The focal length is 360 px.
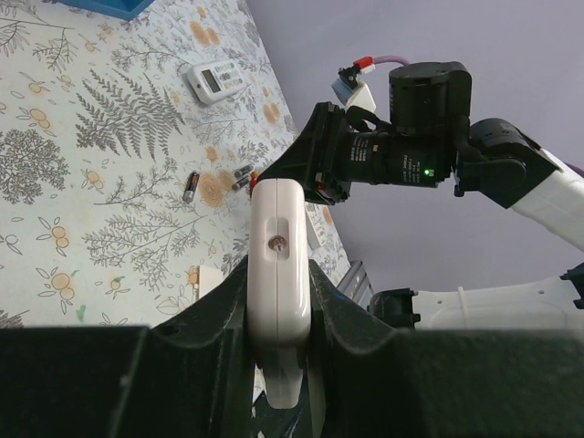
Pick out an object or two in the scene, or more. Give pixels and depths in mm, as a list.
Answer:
- remote control (278, 237): 98 mm
- screen (211, 80): 477 mm

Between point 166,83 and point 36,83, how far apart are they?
0.537 ft

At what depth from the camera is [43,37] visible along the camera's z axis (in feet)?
0.985

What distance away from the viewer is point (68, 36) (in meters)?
0.323

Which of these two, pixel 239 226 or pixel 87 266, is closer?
pixel 87 266

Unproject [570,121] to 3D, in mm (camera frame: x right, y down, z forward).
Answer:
(499, -175, 617)

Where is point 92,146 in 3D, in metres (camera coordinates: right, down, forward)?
(-0.167, -0.066, 0.309)

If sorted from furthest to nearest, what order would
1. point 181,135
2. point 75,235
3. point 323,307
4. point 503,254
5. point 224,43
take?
point 503,254 > point 224,43 > point 181,135 > point 75,235 > point 323,307

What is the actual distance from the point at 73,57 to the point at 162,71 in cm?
12.1

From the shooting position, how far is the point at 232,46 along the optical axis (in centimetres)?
61.7

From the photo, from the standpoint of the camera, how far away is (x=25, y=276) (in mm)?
233

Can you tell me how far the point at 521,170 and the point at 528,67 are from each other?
43.8 centimetres

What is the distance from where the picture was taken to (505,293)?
0.460 meters

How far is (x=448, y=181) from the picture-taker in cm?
71.8

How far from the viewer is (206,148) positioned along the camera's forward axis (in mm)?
456

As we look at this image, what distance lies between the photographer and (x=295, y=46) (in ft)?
2.543

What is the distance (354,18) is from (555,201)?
555 millimetres

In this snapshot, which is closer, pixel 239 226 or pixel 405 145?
pixel 405 145
